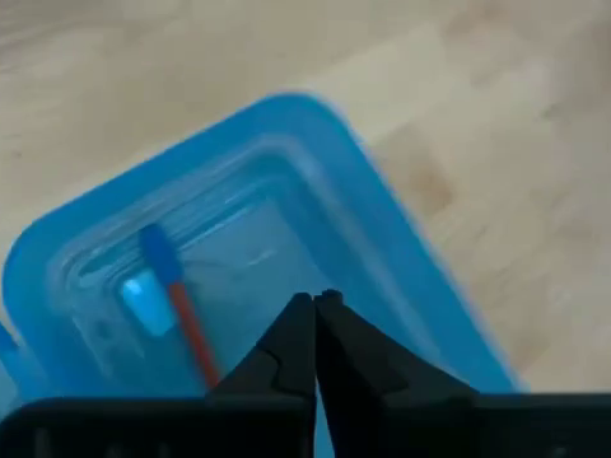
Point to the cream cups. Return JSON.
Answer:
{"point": null}
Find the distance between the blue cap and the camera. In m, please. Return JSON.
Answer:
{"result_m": 0.172}
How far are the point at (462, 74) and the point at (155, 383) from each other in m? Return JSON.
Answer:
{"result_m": 0.240}
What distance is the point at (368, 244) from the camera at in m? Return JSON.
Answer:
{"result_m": 0.199}
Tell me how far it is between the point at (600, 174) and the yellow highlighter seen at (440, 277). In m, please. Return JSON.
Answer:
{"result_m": null}
